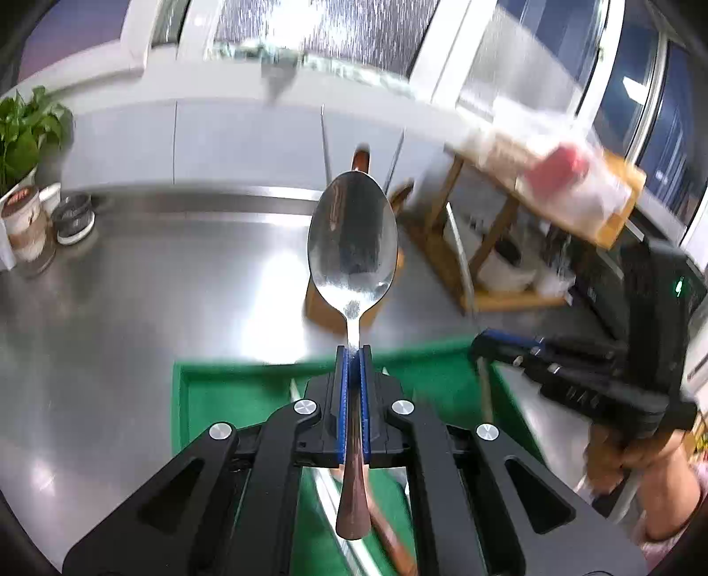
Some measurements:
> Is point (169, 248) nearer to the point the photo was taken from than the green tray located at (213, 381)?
No
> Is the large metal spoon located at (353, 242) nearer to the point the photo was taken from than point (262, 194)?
Yes
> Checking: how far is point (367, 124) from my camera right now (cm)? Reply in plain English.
Looking through the camera, point (367, 124) is about 38.5 cm away.
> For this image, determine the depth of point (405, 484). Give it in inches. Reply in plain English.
The range from the camera to point (405, 484) is 7.1 in.
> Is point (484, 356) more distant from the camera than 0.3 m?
No
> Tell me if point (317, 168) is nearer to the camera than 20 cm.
No
